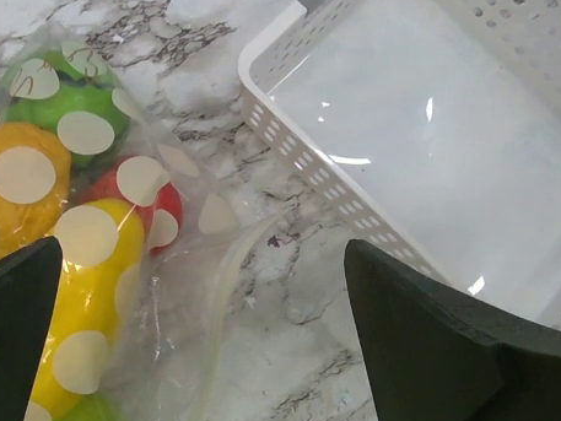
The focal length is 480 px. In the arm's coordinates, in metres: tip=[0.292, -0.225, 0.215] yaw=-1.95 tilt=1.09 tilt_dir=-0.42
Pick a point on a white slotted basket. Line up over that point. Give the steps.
White slotted basket: at (431, 85)
Where the gripper would land: (191, 275)
Error right in the picture ≈ 0.191 m
Error up in the picture ≈ 0.149 m
Picture right, in the arm's axes = (cos(yaw), sin(yaw)) = (cos(-1.95), sin(-1.95)) = (-0.370, -0.929)
Picture up, in the arm's axes = (-sin(yaw), cos(yaw)) = (0.929, -0.370)
Move = error right × picture right + error up × picture up = 0.191 × (-0.370, -0.929) + 0.149 × (0.929, -0.370) = (0.068, -0.233) m
Target = tip + move = (0.292, -0.225) + (0.068, -0.233) = (0.360, -0.458) m
Distance to move = √(0.068² + (-0.233)²) = 0.243 m
Lined up before moving (within 0.02 m)? 0.243 ≥ 0.02, so no
